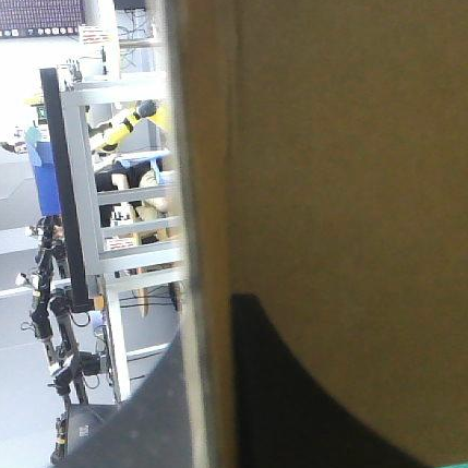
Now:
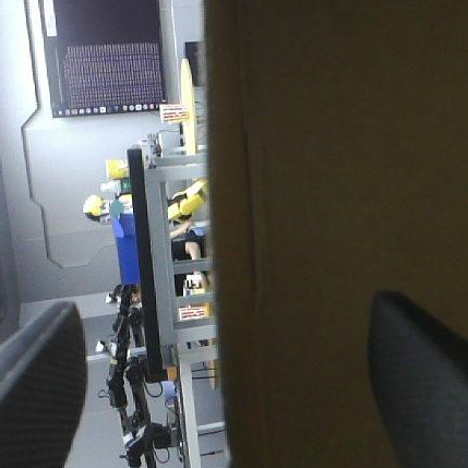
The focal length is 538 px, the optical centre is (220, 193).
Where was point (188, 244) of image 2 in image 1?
[114, 176]
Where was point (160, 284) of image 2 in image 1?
[84, 214]
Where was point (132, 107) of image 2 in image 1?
[48, 30]
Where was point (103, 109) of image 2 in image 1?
[15, 32]
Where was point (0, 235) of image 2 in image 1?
out of view
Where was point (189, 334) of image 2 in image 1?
[117, 263]
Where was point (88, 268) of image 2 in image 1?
[9, 203]
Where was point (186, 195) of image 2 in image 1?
[110, 125]
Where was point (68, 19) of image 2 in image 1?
out of view
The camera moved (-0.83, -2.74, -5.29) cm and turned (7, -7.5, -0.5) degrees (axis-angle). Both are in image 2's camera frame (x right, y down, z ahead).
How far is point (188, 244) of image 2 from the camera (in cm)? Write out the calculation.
In image 1: (114, 176)
Lens distortion: small
Without the rotation = (114, 176) rotated by (-7, 7.5, 0.5) degrees = (185, 241)
Shift in x = 185 - 188 = -3 px, too small to triangulate
Depth by eye: about 343.6 cm
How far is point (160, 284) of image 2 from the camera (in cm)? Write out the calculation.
In image 1: (84, 214)
Lens distortion: small
Without the rotation = (84, 214) rotated by (-7, 7.5, 0.5) degrees = (155, 278)
Shift in y = 278 - 284 = -6 px, too small to triangulate
Depth by eye: about 165.8 cm
